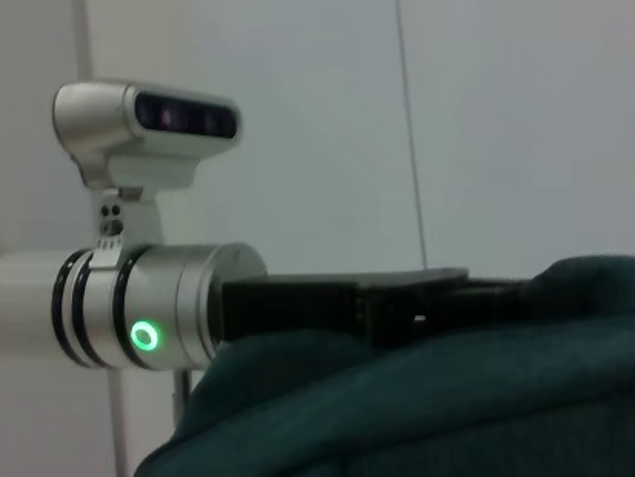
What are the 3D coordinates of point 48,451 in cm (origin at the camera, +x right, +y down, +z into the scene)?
(-38.9, 30.9, 134.2)

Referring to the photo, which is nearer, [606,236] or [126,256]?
[126,256]

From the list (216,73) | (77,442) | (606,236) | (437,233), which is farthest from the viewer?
(77,442)

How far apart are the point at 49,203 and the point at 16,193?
0.05m

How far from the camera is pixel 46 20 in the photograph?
139.2 cm

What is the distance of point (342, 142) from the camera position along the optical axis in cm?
84.1

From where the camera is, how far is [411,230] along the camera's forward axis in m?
0.77

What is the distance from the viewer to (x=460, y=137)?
0.71 m

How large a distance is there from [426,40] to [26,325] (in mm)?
436

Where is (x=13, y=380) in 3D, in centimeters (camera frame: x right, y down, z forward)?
(-43.5, 20.3, 132.7)

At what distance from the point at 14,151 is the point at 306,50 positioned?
2.113ft

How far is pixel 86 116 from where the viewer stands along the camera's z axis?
388mm

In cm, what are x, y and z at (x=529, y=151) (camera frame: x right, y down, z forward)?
(14.9, -6.1, 65.7)

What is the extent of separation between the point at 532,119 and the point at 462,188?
86mm

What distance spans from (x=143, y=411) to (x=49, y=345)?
3.062ft

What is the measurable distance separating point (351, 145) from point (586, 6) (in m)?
0.27

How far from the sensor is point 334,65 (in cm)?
84.0

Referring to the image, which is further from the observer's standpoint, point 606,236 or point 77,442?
point 77,442

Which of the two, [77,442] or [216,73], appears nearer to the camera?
[216,73]

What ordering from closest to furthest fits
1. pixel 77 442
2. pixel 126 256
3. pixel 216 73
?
pixel 126 256 → pixel 216 73 → pixel 77 442

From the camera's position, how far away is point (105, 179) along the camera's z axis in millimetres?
401

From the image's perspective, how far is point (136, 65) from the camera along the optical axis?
1216 mm

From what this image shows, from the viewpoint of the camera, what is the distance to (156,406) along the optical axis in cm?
127.4
